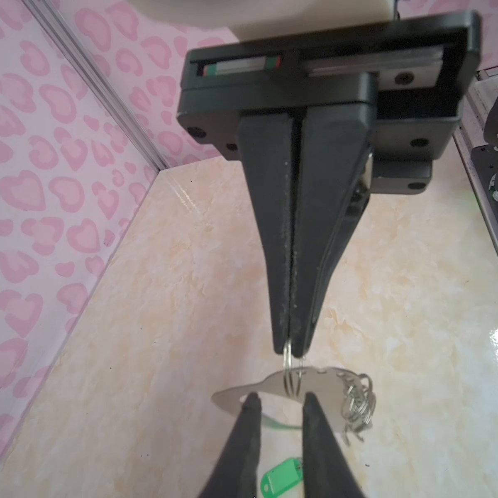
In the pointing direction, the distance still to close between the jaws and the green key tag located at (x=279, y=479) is 3.8 inches.
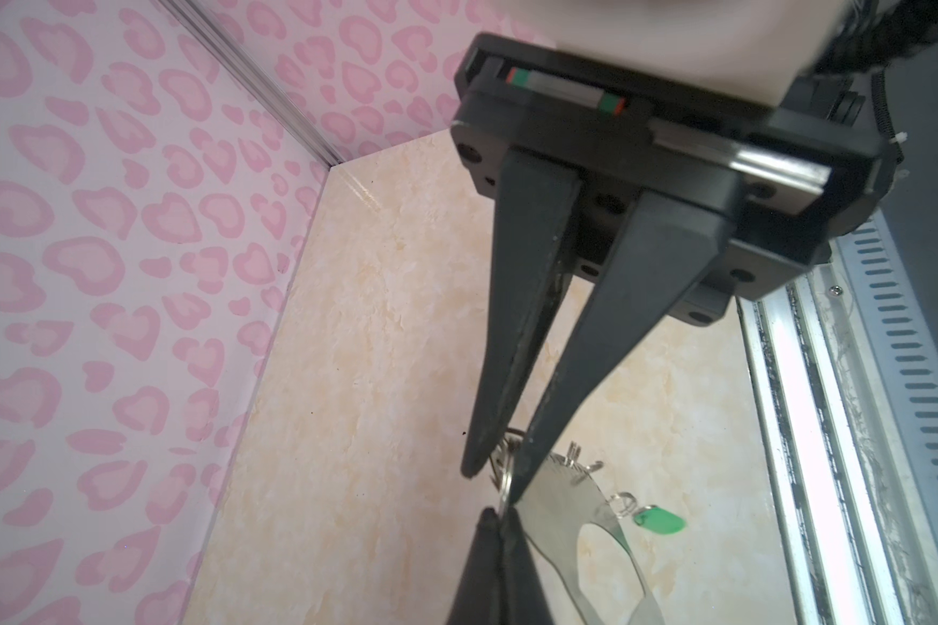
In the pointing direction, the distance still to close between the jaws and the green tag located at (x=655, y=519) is 6.1 inches.
